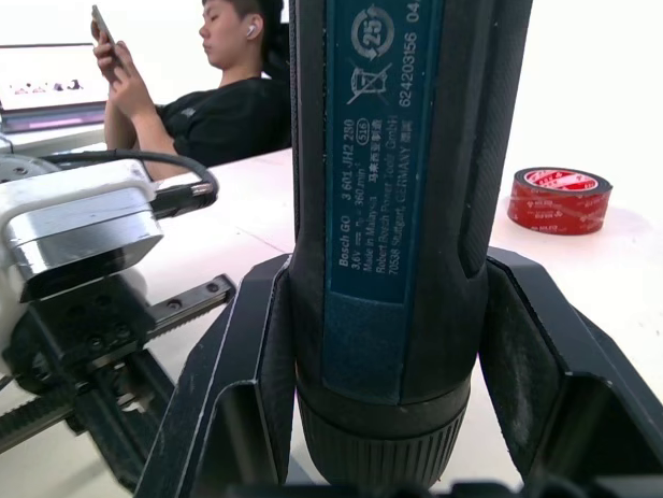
Q: Depth estimate for the point at [556, 466], please. Report lengths in inches. Leave out the unit.
A: 2.5
Q: Depth estimate for the point at [183, 129], please. Report lengths in inches. Leave out the unit.
A: 38.1
Q: Depth estimate for the point at [478, 276], please. Report lengths in inches. Leave out the unit.
A: 2.8
Q: Depth estimate for the point at [303, 356], please. Report lengths in inches. Leave out the unit.
A: 3.2
Q: Depth estimate for the point at [369, 415], please. Report lengths in inches. Leave out the unit.
A: 3.1
